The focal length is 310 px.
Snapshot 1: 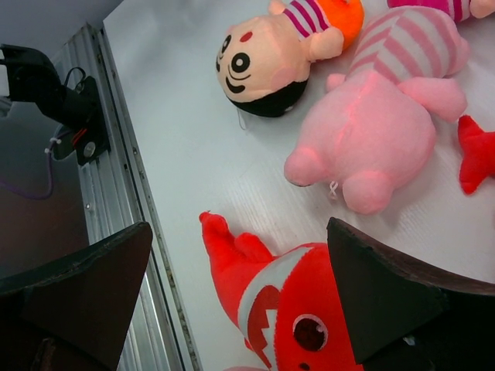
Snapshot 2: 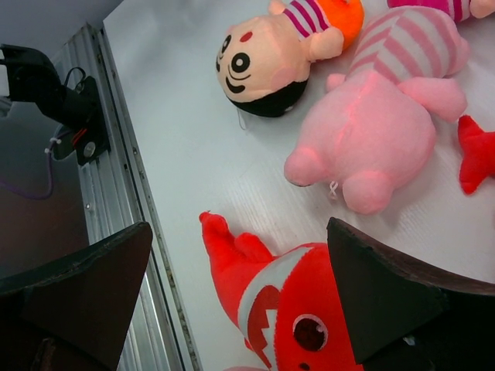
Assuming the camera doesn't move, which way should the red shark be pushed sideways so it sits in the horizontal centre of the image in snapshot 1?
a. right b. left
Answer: b
